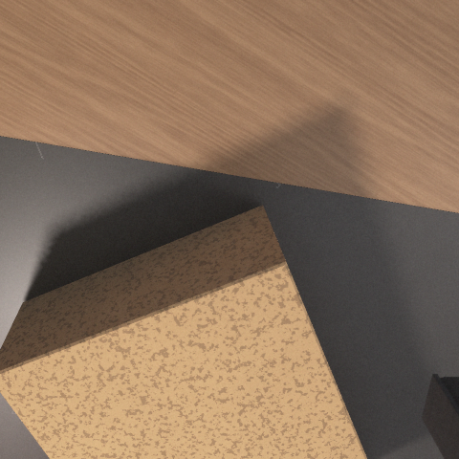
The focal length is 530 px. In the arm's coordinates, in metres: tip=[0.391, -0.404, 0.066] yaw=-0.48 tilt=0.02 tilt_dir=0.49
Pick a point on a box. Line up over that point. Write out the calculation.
Box: at (178, 358)
Going straight down, the gripper lands at: (179, 190)
Offset right in the image ~ -0.002 m
Offset up in the image ~ -0.045 m
Image right, in the arm's axes = (cos(yaw), sin(yaw)) = (cos(-0.48), sin(-0.48)) = (0.887, -0.462)
Image up, in the arm's axes = (-sin(yaw), cos(yaw)) = (0.462, 0.887)
Move = offset right * image right + offset up * image up = -0.002 * (0.887, -0.462) + (-0.045) * (0.462, 0.887) = (-0.023, -0.039) m
Target = tip + move = (0.391, -0.404) + (-0.023, -0.039) = (0.368, -0.443) m
Length of the move = sqrt((-0.023)**2 + (-0.039)**2) = 0.045 m
Lined up already (within 0.02 m)? 0.045 >= 0.02, so no
